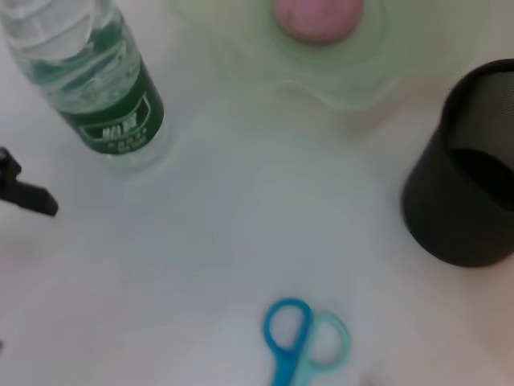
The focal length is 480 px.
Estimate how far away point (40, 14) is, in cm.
22.1
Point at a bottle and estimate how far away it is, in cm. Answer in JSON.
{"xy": [96, 72], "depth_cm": 25.0}
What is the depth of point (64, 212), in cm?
33.4
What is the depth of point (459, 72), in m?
0.36
